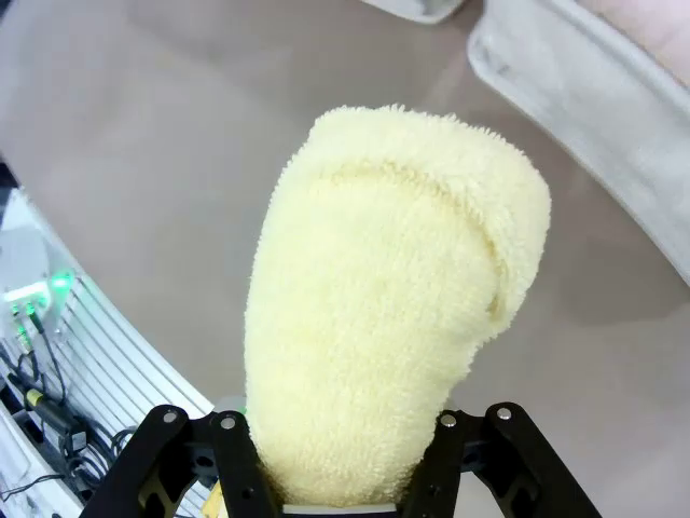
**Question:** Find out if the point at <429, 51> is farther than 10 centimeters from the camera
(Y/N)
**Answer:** Y

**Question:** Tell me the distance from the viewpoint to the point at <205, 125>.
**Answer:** 27.4 centimeters

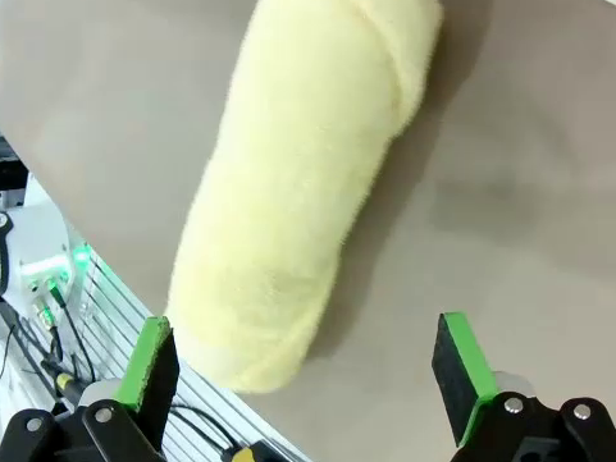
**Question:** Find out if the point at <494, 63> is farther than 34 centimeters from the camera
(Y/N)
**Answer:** N

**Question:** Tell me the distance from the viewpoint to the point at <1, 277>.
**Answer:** 58.0 centimeters

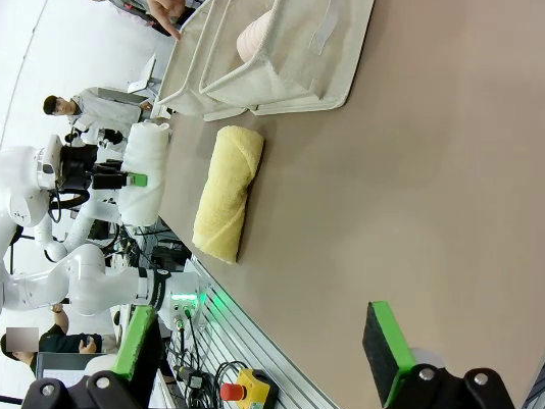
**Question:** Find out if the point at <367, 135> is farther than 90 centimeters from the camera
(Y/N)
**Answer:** N

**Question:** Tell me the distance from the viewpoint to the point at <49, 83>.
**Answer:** 400.9 centimeters

